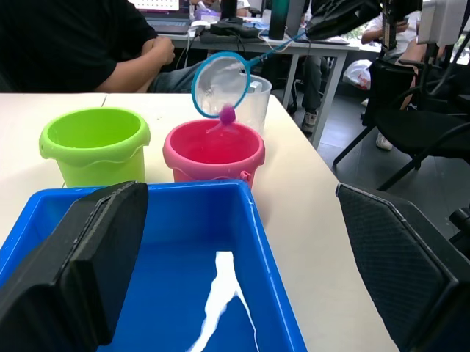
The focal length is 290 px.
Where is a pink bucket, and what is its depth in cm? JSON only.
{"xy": [198, 154], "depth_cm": 35.5}
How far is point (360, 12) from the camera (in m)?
0.29
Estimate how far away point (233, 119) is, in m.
0.34
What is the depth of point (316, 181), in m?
0.42
